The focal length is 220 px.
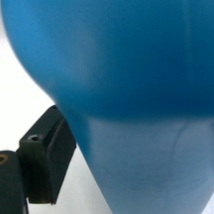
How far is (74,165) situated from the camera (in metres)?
0.189

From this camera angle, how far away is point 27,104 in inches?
9.46

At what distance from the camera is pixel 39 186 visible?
2.81 inches

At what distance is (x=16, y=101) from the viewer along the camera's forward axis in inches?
9.68

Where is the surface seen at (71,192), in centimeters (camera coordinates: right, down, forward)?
(-2.8, 6.9, 17.5)

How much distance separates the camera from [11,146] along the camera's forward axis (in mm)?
210

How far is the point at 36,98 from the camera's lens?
24.4 cm

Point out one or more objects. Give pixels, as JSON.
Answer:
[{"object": "bottle", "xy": [159, 107]}]

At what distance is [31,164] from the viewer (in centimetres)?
6.9

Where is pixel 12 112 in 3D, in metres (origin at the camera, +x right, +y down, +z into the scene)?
(-0.101, 0.006, 0.237)

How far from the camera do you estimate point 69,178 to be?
0.598 feet
